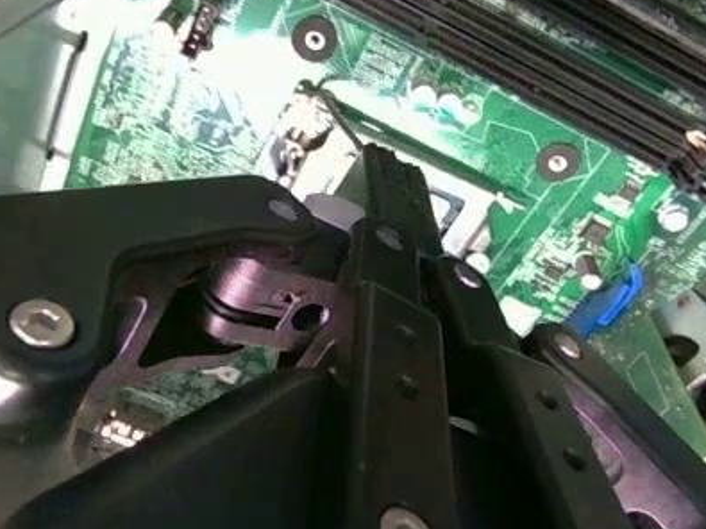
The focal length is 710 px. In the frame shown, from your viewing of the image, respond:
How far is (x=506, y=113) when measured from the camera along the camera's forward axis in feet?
0.63

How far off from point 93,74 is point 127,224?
12.4 centimetres

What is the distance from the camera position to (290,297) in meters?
0.12

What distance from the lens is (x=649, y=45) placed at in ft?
0.57

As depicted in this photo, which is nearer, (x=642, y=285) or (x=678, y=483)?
(x=678, y=483)

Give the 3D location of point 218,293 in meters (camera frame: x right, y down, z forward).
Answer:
(-0.021, 0.005, 0.111)

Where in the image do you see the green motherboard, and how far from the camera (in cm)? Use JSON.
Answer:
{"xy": [478, 111], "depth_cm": 19.2}

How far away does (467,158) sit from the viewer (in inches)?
7.86

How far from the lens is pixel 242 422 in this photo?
0.08m

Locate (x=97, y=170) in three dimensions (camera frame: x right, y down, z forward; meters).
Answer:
(-0.076, -0.028, 0.208)

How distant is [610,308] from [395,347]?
0.14 metres

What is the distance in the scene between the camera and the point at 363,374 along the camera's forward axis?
8.3 centimetres

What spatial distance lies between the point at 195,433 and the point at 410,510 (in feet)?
0.07

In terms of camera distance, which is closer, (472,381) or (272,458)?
(272,458)

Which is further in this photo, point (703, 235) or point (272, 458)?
point (703, 235)

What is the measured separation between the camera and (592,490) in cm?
8.3

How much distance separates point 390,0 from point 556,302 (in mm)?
109

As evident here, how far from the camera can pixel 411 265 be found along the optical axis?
0.12 m
